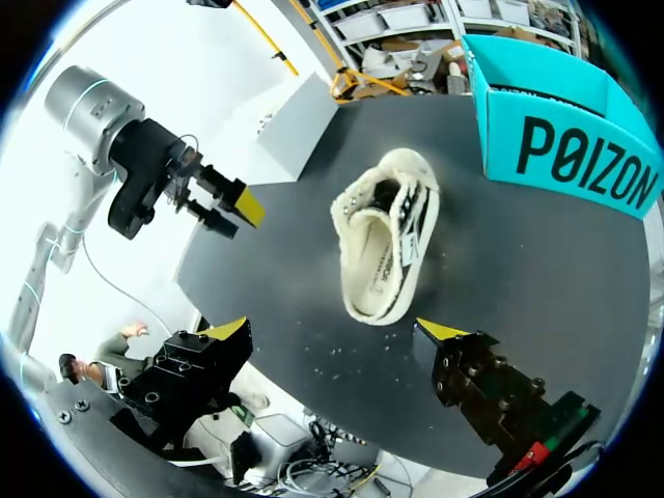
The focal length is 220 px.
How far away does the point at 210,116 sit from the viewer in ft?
4.124

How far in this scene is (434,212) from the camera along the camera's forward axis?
27.4 centimetres

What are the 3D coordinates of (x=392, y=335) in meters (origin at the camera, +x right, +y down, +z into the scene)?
(0.076, 0.113, 0.252)

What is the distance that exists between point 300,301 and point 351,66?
8.081ft

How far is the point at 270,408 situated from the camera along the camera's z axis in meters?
1.014

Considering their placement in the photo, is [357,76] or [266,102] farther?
[357,76]

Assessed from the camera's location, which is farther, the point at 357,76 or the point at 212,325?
the point at 357,76

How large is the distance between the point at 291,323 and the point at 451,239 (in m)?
0.271

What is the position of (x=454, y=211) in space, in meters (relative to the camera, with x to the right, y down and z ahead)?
(0.175, -0.049, 0.276)

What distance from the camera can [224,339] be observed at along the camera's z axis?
78mm

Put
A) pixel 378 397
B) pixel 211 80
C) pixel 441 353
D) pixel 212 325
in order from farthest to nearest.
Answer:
pixel 211 80 → pixel 212 325 → pixel 378 397 → pixel 441 353

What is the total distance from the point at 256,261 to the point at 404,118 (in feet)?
1.449

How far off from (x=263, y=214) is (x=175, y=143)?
0.123 metres

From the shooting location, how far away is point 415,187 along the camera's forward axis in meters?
0.248

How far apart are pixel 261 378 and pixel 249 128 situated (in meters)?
1.337

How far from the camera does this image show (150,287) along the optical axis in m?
1.161

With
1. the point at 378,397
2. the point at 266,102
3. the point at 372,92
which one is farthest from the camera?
the point at 372,92

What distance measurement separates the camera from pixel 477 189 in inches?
10.56

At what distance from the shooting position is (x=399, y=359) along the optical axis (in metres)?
0.234

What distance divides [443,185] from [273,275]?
1.084ft

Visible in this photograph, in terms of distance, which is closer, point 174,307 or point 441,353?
point 441,353

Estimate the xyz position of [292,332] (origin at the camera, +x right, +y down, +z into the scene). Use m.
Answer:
(-0.063, 0.137, 0.322)

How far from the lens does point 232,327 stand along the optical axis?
92 millimetres
